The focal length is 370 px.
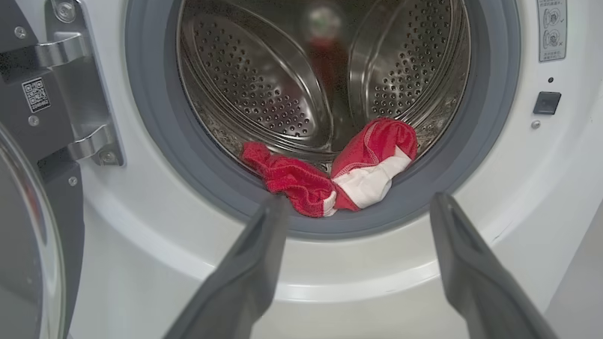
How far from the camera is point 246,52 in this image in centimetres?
62.4

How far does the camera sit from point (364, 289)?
0.424 metres

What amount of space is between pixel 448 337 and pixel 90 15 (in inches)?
20.09

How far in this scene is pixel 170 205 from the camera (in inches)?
14.88

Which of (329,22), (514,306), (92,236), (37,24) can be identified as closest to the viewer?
(514,306)

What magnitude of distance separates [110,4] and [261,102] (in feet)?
1.302

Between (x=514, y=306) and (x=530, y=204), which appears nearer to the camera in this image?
(x=514, y=306)

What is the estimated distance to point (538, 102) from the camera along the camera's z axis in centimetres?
30.7

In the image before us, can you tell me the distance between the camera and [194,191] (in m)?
0.370

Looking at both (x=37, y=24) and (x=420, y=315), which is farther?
(x=420, y=315)

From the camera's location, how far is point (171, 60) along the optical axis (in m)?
0.319

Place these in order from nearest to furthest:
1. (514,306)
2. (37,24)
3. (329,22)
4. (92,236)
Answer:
(514,306) < (37,24) < (92,236) < (329,22)

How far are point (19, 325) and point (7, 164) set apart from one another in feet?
0.349

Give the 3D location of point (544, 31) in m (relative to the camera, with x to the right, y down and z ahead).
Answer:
(0.205, -0.117, 0.272)

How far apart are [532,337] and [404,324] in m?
0.431

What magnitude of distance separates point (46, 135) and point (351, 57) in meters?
0.477

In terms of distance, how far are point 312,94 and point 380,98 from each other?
0.415 ft

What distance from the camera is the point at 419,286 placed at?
410 millimetres

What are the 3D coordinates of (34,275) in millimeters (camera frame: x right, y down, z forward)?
(-133, 53, 203)

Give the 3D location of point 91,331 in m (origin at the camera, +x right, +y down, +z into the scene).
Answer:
(-0.235, 0.184, 0.454)

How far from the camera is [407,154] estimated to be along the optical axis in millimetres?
417

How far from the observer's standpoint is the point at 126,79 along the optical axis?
31.0cm

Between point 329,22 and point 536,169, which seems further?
point 329,22
